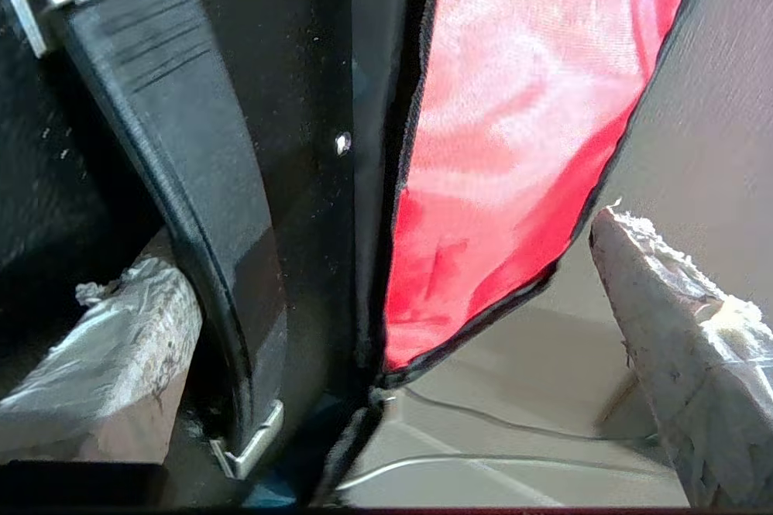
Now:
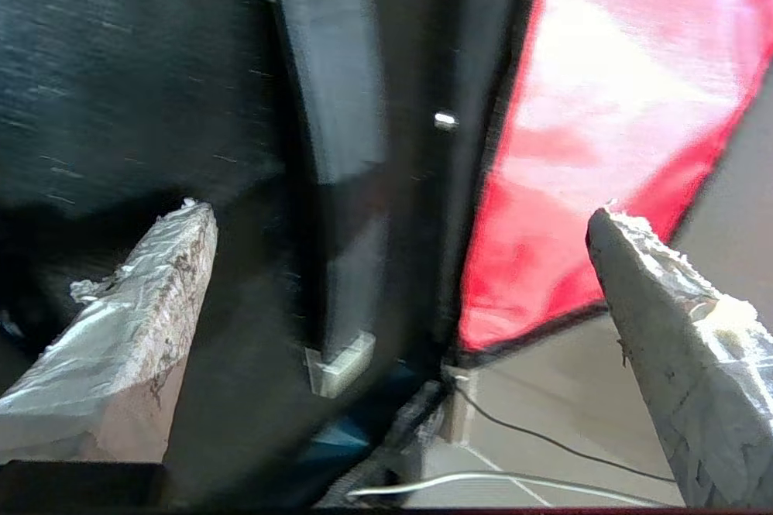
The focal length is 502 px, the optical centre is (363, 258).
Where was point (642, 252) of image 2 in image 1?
on the gripper
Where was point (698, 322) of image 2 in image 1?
on the gripper
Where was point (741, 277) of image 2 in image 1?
hidden
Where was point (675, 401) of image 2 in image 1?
on the gripper
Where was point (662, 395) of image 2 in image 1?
on the gripper
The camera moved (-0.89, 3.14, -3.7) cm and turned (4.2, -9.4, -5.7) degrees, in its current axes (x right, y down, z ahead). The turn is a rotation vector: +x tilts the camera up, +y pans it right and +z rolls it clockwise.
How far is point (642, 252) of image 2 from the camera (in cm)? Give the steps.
Same point in image 1: it moves with the camera, so can't triangulate
Depth ≈ 10.3 cm
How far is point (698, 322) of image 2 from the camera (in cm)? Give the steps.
Same point in image 1: it moves with the camera, so can't triangulate
Depth ≈ 8.5 cm
